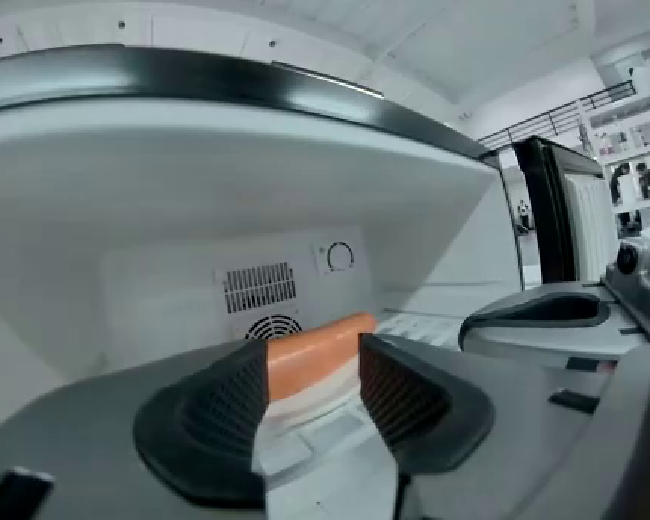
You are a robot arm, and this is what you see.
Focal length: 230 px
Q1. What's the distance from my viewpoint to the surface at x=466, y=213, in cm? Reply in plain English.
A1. The surface at x=466, y=213 is at a depth of 22.2 cm.

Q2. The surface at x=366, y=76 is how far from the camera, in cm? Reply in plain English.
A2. The surface at x=366, y=76 appears at a camera distance of 189.2 cm.

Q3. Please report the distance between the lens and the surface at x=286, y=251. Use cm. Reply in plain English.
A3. The distance between the lens and the surface at x=286, y=251 is 28.4 cm.

